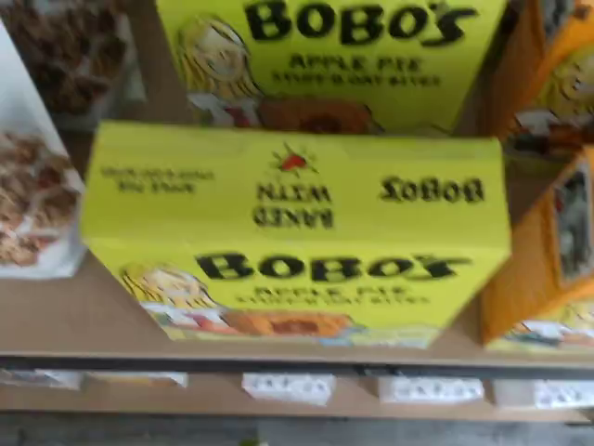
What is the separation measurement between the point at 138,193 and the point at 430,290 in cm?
12.5

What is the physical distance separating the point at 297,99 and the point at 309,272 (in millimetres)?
127

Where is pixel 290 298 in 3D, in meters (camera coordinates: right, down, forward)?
(-0.006, 0.029, 0.250)

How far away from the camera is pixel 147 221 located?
7.96 inches

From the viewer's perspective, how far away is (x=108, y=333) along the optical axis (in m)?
0.34

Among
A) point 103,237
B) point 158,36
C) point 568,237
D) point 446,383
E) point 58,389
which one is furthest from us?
point 58,389

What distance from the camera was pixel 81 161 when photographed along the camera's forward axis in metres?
0.38

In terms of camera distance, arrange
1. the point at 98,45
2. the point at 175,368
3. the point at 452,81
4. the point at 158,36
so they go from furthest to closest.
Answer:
the point at 158,36 → the point at 175,368 → the point at 98,45 → the point at 452,81

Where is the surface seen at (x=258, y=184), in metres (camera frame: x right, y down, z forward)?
(-0.017, -0.018, 0.206)

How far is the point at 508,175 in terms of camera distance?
1.218 feet

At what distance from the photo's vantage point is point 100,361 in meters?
0.35

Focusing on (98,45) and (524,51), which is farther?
(98,45)

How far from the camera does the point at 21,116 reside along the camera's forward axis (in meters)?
0.25

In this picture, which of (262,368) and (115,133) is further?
(262,368)

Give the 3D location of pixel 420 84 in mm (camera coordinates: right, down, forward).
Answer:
(61, -78, 294)

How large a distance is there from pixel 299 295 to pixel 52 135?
5.58 inches

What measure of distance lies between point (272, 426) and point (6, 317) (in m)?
0.74

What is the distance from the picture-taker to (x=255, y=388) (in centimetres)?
78.7

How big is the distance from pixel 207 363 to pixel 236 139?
0.19 meters

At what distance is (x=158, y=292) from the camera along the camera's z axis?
25.2 centimetres

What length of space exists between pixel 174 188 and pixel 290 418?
0.89 meters

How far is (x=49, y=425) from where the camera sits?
1.02 meters

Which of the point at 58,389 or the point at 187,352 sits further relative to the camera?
the point at 58,389
